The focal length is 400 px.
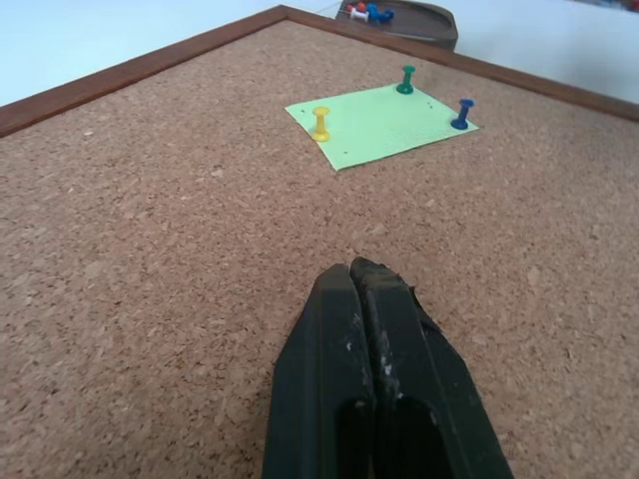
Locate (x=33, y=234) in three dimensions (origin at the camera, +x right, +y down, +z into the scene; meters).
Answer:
(-0.086, -0.002, 0.115)

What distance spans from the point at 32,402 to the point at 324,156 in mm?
117

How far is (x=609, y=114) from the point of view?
0.20 metres

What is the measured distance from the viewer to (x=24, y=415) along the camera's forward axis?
81mm

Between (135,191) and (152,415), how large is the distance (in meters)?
0.08

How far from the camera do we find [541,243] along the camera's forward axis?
0.13 m

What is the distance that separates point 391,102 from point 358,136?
39 millimetres

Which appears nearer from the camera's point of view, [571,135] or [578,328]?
[578,328]

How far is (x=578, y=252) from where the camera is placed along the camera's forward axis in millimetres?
127

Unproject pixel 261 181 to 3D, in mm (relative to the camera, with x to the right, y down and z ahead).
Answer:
(-21, -22, 141)

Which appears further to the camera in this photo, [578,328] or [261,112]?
[261,112]

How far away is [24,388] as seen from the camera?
85 mm

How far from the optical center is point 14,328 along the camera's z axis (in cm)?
9.4

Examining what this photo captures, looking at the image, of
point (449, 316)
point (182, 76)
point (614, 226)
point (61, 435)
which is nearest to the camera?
point (61, 435)

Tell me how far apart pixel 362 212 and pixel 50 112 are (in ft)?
0.45

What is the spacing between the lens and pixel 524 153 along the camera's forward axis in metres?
0.17

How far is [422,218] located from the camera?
133 millimetres

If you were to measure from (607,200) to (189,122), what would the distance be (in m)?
0.17

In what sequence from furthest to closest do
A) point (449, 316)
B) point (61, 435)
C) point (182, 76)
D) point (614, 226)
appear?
point (182, 76) → point (614, 226) → point (449, 316) → point (61, 435)

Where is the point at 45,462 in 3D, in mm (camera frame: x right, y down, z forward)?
(-54, 43, 76)

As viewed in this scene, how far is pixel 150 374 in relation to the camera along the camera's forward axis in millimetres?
89

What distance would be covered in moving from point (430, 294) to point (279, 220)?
0.05 m

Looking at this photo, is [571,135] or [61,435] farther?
[571,135]
